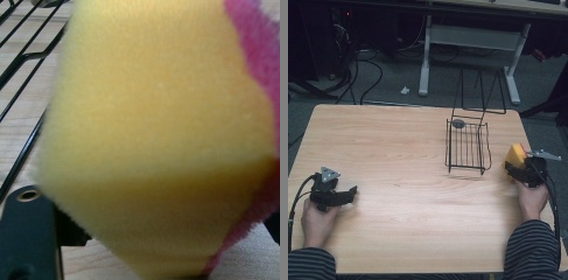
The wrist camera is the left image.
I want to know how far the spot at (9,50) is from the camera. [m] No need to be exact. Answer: 0.23 metres.
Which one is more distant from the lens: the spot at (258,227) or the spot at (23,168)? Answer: The spot at (23,168).
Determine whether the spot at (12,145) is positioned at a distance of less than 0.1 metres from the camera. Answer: No.
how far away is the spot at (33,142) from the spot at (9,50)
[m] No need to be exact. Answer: 0.11 metres.
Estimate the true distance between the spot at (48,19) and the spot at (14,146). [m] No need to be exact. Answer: 0.15 metres.
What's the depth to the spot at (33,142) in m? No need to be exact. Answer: 0.17 metres.
